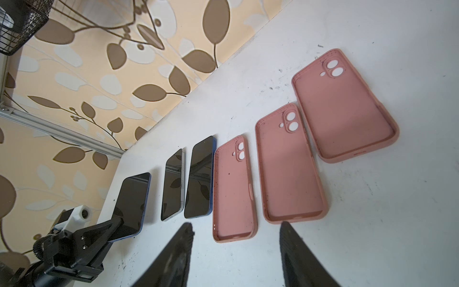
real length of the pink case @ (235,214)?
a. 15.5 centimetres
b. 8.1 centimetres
a.
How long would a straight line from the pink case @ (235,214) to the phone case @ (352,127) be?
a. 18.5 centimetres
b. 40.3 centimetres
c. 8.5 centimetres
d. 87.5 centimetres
a.
